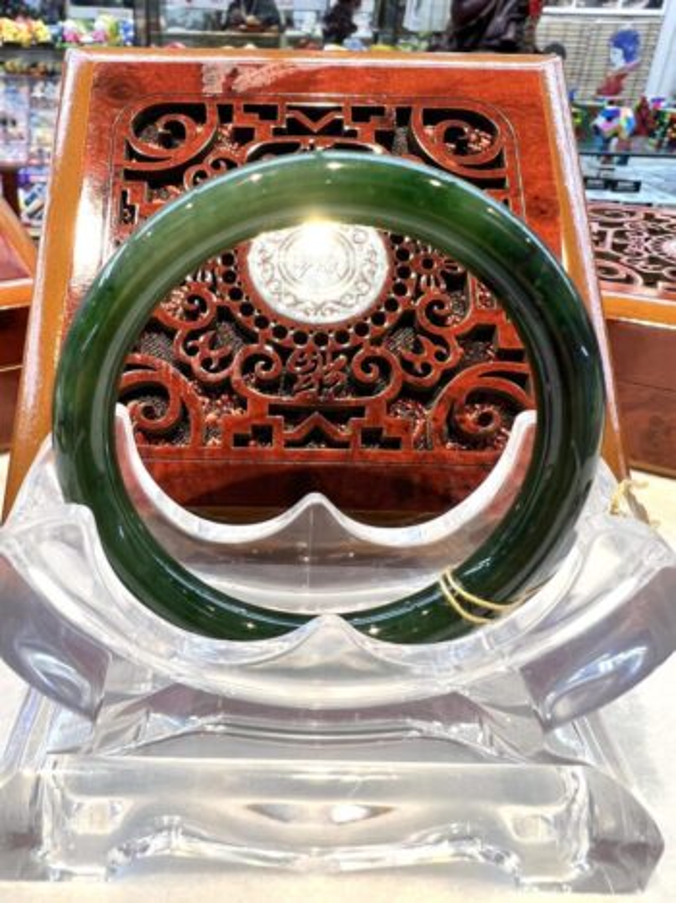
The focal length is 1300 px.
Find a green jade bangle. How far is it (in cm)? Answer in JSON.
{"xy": [367, 207], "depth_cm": 17.6}
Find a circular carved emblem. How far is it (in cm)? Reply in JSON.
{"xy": [319, 271], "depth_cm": 23.6}
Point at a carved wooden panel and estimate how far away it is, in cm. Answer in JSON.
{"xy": [265, 358], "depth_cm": 23.5}
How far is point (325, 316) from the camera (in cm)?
23.6
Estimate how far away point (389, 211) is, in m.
0.176
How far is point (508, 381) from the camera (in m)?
0.232
